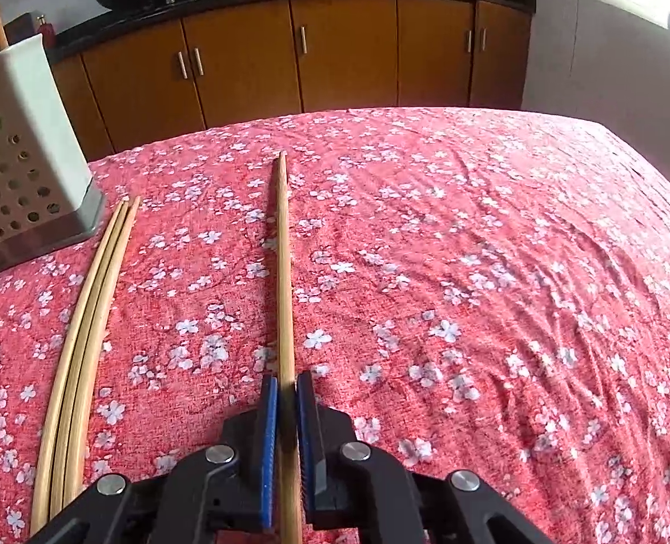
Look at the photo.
Operator: how far away is the surface at [525, 154] from the camera in this shot
I need it in metres. Just the number.
Robot: 0.274
Operator: Is the surface at [333, 389] less than 0.09 m from the camera? Yes or no?
Robot: No.
Operator: closer one? the surface at [243, 397] / the surface at [528, 317]
Robot: surface at [243, 397]
Operator: What's the depth to the surface at [384, 261] in metres? Just the number.
Robot: 0.176
Operator: How do the surface at [394, 114] and the surface at [204, 260] compare, which is closer to the camera?
Robot: surface at [204, 260]
Operator: Can you estimate how far the surface at [243, 397] is from the surface at [204, 260] in metres? Just the number.
Robot: 0.083
Operator: How far is it from the surface at [394, 114] over to the surface at [528, 317] in metres? Just the number.
Robot: 0.245
